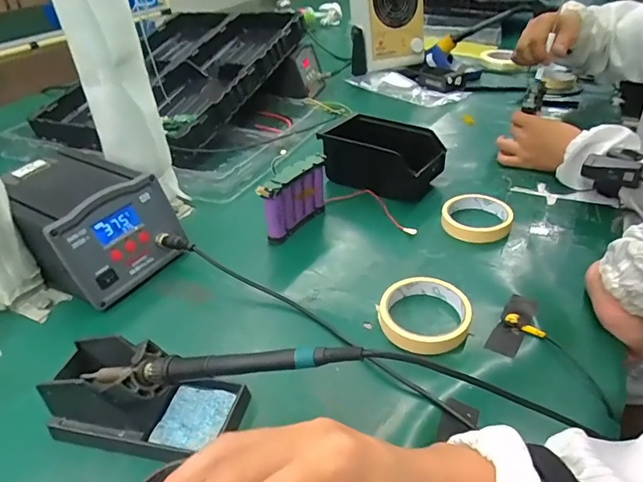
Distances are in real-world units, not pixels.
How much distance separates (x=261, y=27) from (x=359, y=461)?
3.443 feet

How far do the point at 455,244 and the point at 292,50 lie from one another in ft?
1.98

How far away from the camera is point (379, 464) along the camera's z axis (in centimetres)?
22.5

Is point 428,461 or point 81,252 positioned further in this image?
point 81,252

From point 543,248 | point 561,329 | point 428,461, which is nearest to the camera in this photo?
point 428,461

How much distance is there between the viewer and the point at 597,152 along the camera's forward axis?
0.62 m

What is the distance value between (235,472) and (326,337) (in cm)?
27.0

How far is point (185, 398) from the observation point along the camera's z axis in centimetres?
41.8

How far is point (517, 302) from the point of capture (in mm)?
482

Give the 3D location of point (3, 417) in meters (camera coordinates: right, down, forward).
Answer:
(-0.274, 0.153, 0.431)

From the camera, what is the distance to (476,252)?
0.57m

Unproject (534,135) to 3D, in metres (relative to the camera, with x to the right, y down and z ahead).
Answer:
(0.325, -0.161, 0.698)

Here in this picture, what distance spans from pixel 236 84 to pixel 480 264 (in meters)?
0.54

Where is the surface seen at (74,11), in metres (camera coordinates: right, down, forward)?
(-0.264, -0.247, 0.530)

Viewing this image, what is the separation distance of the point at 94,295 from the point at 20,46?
1.74 metres

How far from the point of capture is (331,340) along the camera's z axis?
0.48 m

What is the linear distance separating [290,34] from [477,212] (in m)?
0.59

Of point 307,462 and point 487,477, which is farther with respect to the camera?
point 487,477

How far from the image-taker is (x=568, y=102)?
0.97 metres

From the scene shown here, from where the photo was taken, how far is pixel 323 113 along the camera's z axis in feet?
3.06

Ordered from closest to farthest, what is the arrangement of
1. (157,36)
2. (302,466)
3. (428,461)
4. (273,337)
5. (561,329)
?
(302,466) < (428,461) < (561,329) < (273,337) < (157,36)

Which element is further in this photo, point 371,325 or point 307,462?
point 371,325

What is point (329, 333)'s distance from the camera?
479mm
